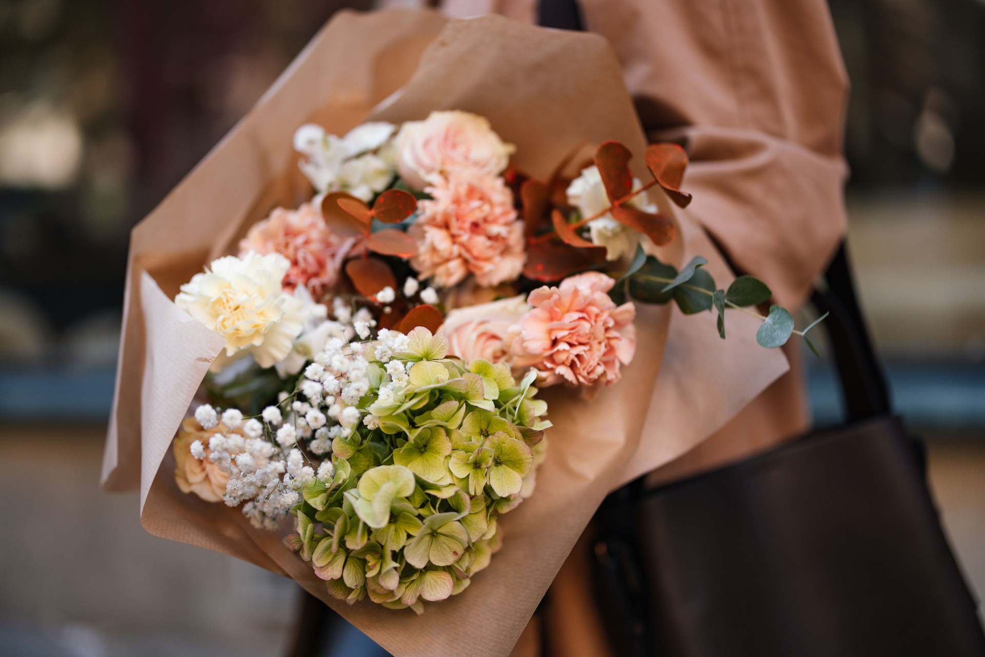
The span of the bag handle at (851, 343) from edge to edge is 2.9 cm.
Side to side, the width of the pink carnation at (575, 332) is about 6.7 cm.
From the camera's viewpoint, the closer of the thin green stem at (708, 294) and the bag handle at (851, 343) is the thin green stem.
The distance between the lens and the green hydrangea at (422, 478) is 41.2 cm.
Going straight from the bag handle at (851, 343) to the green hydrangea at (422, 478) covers 38.9 cm.
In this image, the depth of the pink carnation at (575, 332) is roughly 45.1 cm.
